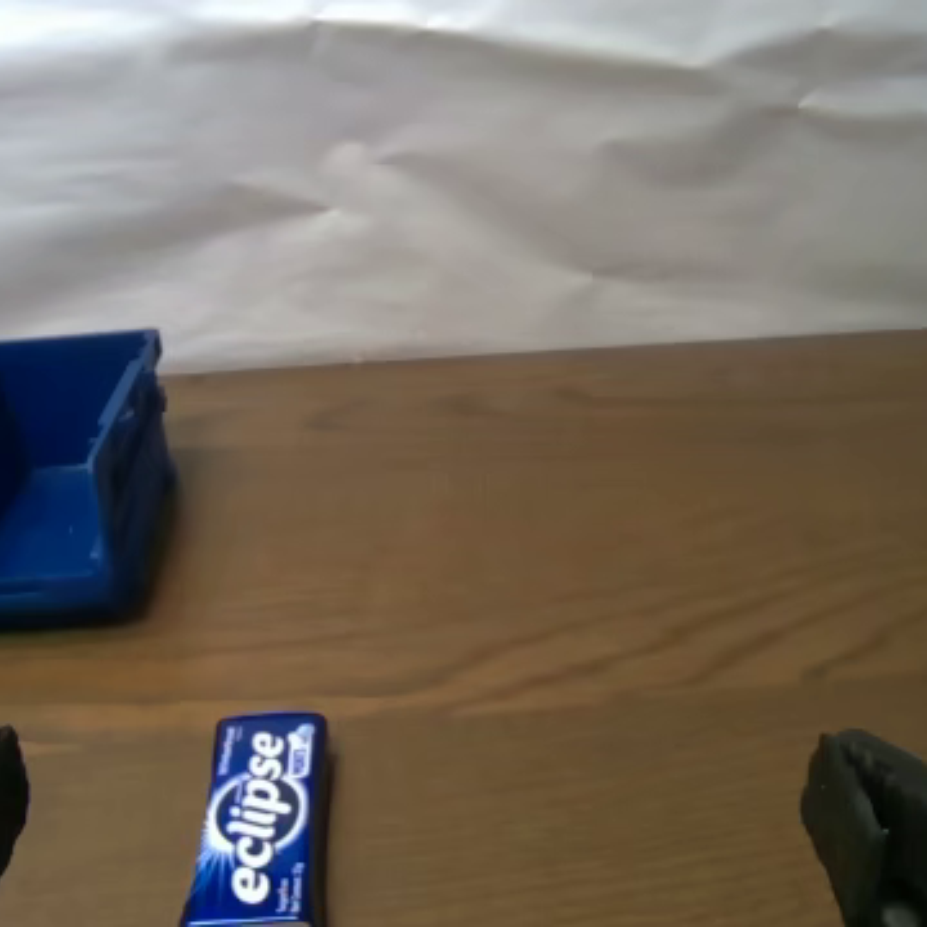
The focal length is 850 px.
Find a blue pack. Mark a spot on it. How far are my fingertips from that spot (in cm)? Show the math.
Where the fingertips would meet: pixel (425, 731), depth ≈ 9.9 cm
Blue pack: pixel (258, 876), depth ≈ 24.7 cm
Ahead = object depth - fingertip depth = 24.7 - 9.9 = 14.8 cm
Right of the fingertips ≈ -4.8 cm
Down from the fingertips ≈ 8.9 cm
Straight-line distance = √(ahead² + right² + down²) = √(14.8² + (-4.8)² + 8.9²) = 17.9 cm
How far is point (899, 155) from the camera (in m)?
0.56
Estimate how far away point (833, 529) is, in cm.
42.5
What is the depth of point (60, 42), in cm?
47.9
